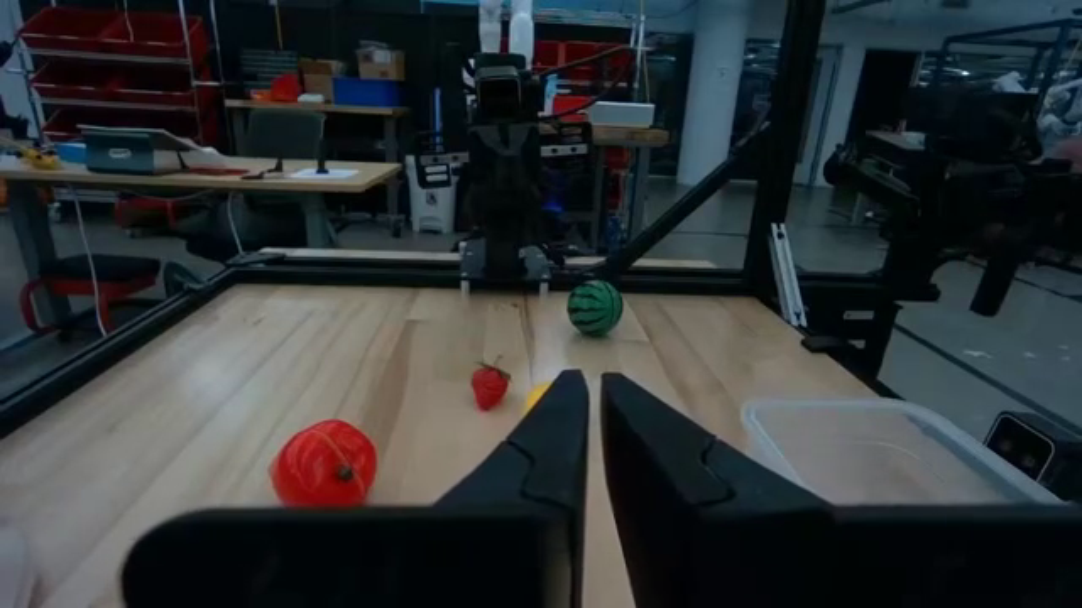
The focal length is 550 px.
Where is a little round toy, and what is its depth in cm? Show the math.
Location: (595, 303)
Opposite edges: (595, 281), (595, 336)
Size in pixels = 336 - 281 = 55 px
Physical size ≈ 6.2 cm
Depth = focal length × physical size / size in pixels = 550 × 6.2 / 55 = 62.0 cm
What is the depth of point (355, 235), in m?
3.28
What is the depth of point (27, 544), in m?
0.30
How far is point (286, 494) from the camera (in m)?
0.32
